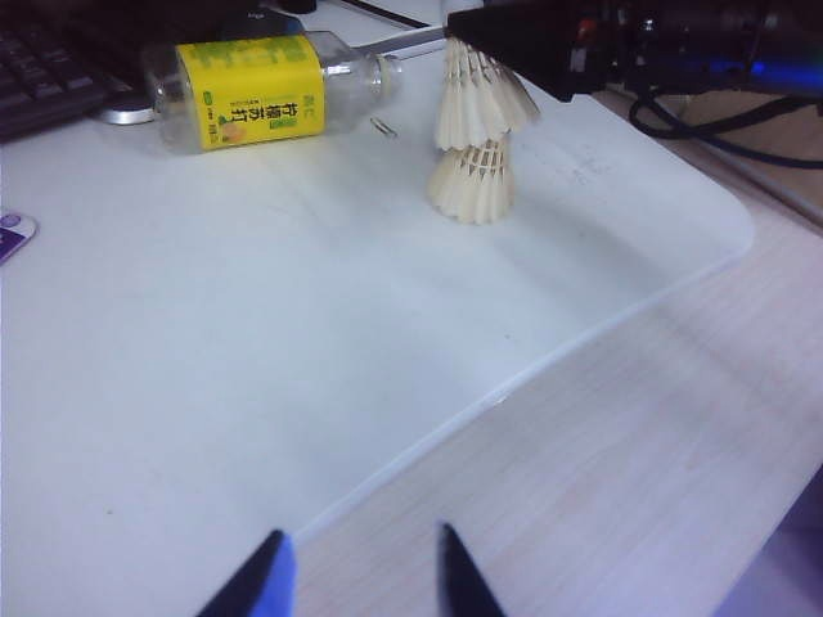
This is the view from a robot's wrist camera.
Looking at the image, the shuttlecock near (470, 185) is positioned relative to the black keyboard near (46, 86) in this vertical direction: down.
Relative to the black keyboard near (46, 86), the gripper is on the right.
The shuttlecock lies, in relation to the black keyboard near (46, 86), on the right side of it in the image.
